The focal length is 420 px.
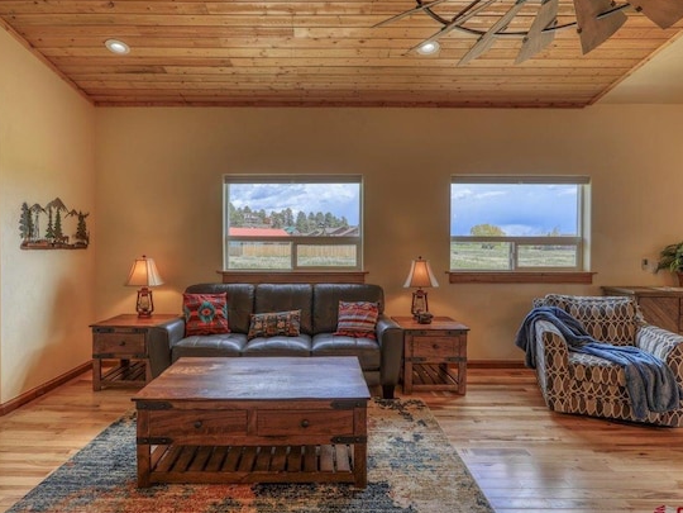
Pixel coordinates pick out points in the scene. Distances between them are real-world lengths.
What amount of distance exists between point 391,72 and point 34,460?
4016 mm

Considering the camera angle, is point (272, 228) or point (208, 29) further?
point (272, 228)

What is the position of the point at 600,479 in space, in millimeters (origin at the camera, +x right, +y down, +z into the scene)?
(1461, 1260, 2442)

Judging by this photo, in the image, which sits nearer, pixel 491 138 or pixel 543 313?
pixel 543 313

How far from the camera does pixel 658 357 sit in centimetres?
326

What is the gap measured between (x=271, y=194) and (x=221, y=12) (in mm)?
1824

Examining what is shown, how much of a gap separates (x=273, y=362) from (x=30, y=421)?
74.5 inches

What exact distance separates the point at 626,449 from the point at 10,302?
4.55 meters

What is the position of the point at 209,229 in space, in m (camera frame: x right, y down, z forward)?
(-1.41, -0.28, 4.43)

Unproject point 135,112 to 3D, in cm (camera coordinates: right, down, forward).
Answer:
(-219, -153, 438)

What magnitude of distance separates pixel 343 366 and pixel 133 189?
3074mm

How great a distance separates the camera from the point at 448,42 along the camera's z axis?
3.55 m

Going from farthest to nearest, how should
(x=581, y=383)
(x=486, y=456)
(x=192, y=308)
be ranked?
(x=192, y=308), (x=581, y=383), (x=486, y=456)

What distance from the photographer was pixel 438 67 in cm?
385

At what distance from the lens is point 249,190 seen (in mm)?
4529

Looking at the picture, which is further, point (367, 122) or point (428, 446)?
point (367, 122)

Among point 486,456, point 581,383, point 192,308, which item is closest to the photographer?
point 486,456

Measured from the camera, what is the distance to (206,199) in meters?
4.43

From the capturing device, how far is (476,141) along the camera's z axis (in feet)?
14.7

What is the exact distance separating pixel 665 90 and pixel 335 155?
3334mm

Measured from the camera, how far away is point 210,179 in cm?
442

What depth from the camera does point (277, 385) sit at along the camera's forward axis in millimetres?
2450

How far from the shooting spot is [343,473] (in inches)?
91.6
